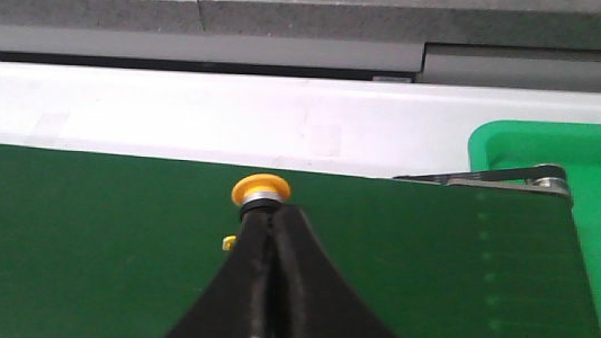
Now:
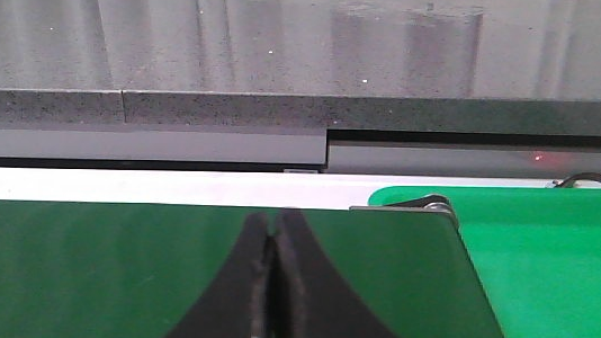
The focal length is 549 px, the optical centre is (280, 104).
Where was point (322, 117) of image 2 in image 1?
[421, 29]
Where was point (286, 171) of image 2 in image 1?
[375, 79]
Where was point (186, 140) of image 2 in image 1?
[269, 46]
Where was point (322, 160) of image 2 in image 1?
[417, 68]
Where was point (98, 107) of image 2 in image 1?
[175, 14]
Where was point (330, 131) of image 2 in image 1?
[429, 44]
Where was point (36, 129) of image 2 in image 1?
[115, 32]
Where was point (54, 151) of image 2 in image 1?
[136, 52]
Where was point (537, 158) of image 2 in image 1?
out of view
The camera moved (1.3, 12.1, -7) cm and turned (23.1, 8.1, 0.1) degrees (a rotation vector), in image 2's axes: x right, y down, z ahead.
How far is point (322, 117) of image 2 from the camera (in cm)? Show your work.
In image 1: (421, 29)
Lens distortion: small
With the camera's turn undone = (421, 29) rotated by (-23.1, -8.1, -0.1) degrees = (342, 254)
Shift in y = 254 − 117 = 137 px
Pixels from centre = 254 − 104 = 150 px
Depth = (focal length × move down − pixels from centre × move ahead) / shift = (549 × 12.1 − 150 × (-7)) / 137 = (6642.9 − (-1050)) / 137 = 7692.9 / 137 = 56.2 cm
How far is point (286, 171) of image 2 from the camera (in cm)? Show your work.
In image 1: (375, 79)
Lens distortion: small
With the camera's turn undone = (375, 79) rotated by (-23.1, -8.1, -0.1) degrees = (299, 308)
Shift in y = 308 − 171 = 137 px
Pixels from centre = 308 − 104 = 204 px
Depth = (focal length × move down − pixels from centre × move ahead) / shift = (549 × 12.1 − 204 × (-7)) / 137 = (6642.9 − (-1428)) / 137 = 8070.9 / 137 = 58.9 cm
